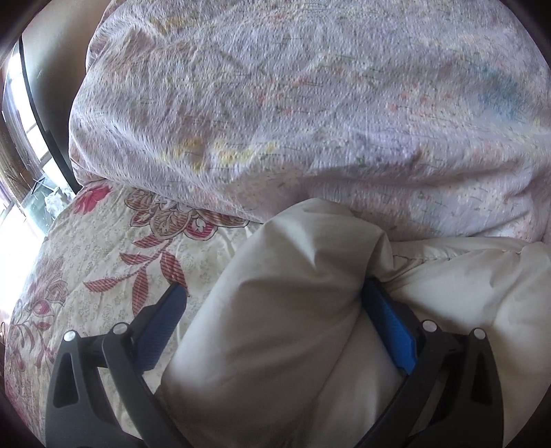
further back: the lilac floral quilt at (310, 103) or the floral bedsheet at (103, 248): The floral bedsheet
the thick rolled wad at (293, 293) distance from the lilac floral quilt at (310, 103): 101 mm
the thick rolled wad at (293, 293) distance to camera: 85 mm
